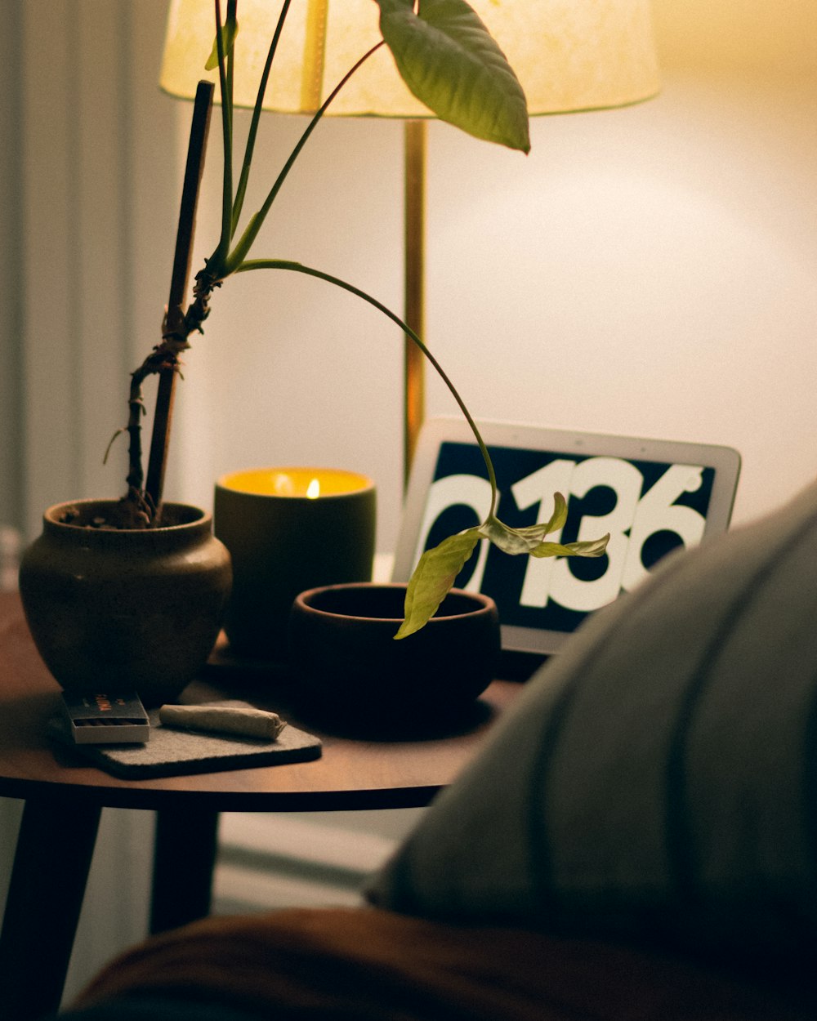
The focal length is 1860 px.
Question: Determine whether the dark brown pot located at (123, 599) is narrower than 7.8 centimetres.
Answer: No

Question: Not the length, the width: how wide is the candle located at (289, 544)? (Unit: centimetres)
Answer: Around 9.2 centimetres, I'd say.

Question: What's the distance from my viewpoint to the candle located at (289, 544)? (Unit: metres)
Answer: 0.996 metres from the camera.

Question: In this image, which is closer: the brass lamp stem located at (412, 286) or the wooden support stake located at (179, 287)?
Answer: The closer one is the wooden support stake.

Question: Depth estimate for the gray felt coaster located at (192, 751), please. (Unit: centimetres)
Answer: The gray felt coaster located at (192, 751) sits about 87.0 centimetres away.

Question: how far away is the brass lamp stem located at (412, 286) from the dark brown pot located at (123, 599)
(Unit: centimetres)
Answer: Looks like 35.1 centimetres.

